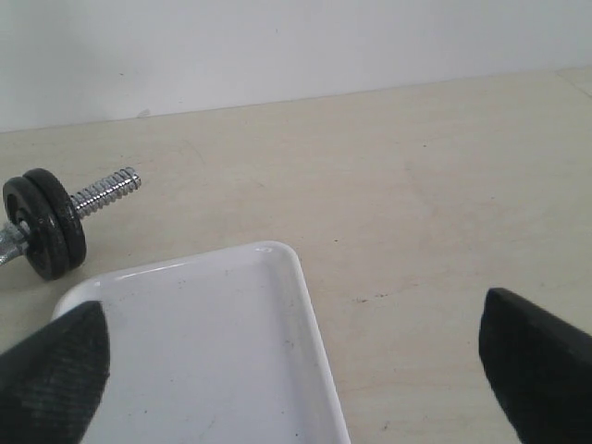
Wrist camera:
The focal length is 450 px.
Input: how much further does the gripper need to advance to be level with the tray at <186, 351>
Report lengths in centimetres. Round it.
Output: Only counting the approach direction, the tray at <186, 351> is forward of the fingertip plane by 16 cm.
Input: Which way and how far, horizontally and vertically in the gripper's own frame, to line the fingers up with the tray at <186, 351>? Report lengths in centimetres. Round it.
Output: The in-plane displacement from the gripper axis to the tray at <186, 351> amounts to 7 cm to the left and 14 cm down.
